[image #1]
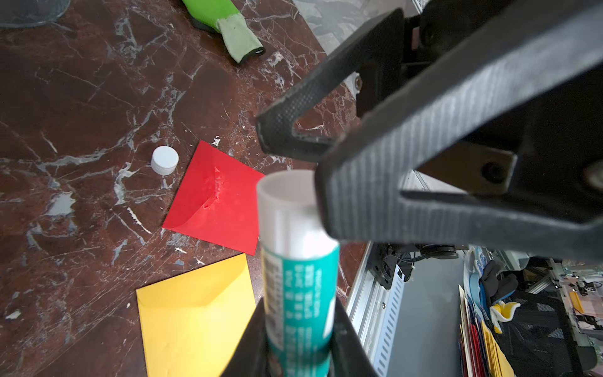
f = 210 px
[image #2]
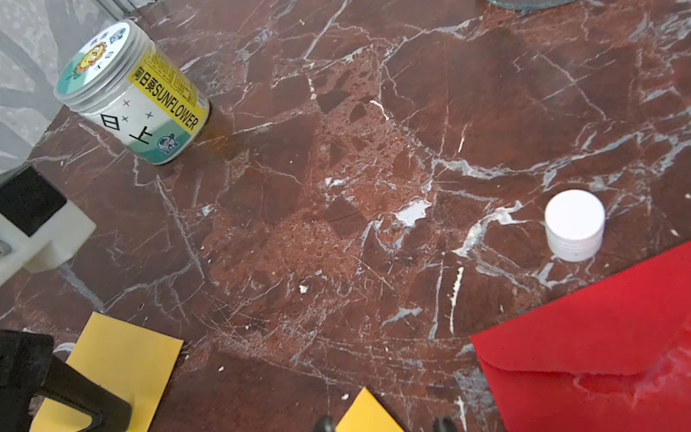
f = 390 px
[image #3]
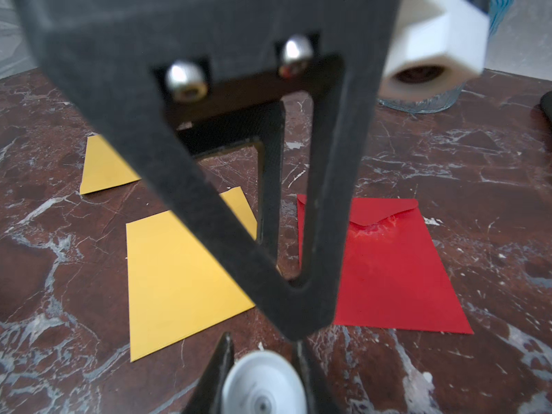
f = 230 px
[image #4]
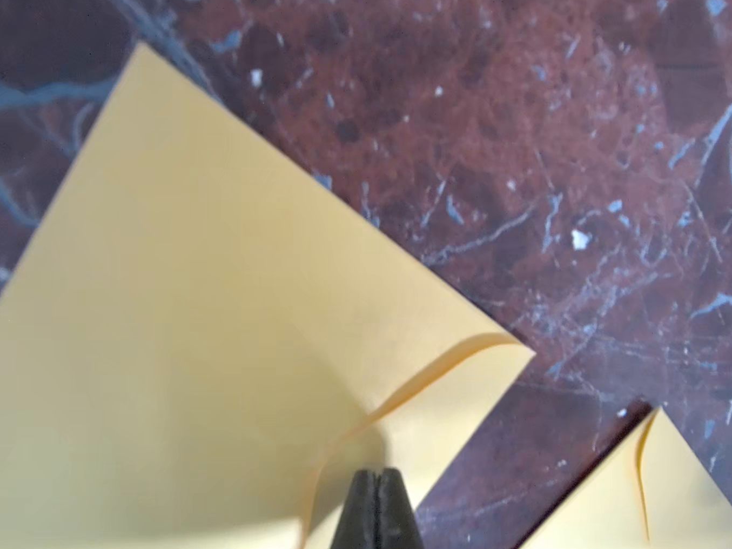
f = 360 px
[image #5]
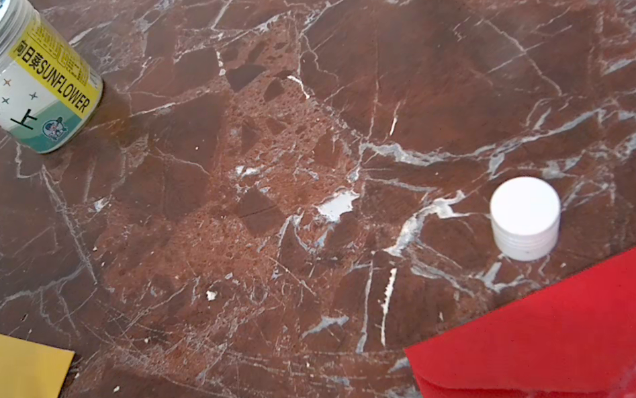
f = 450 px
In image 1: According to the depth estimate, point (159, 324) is 197 millimetres from the camera.
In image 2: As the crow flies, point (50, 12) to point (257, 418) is 676 millimetres.
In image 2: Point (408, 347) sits 190 millimetres from the camera.
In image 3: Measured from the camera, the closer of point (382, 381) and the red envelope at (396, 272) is point (382, 381).
